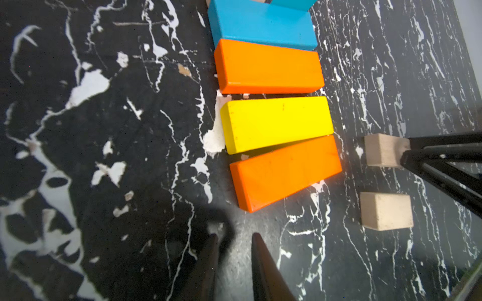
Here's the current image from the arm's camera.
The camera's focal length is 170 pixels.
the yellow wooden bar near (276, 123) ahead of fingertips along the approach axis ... 0.043 m
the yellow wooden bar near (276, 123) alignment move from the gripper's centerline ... right 0.027 m, then up 0.051 m
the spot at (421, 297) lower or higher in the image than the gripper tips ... lower
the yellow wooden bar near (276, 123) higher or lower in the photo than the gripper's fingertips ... higher
